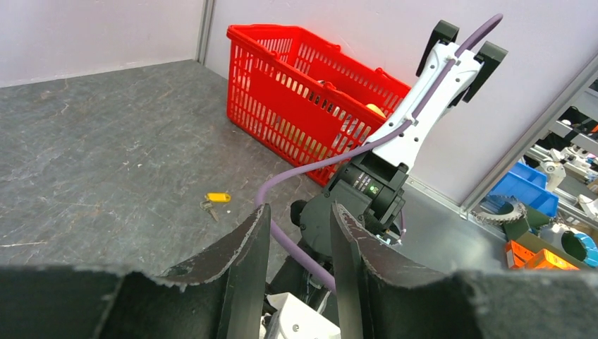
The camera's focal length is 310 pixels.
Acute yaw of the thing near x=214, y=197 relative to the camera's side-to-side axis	17°
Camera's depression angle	35°
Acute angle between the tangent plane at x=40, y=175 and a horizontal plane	0°
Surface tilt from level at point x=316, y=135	81°
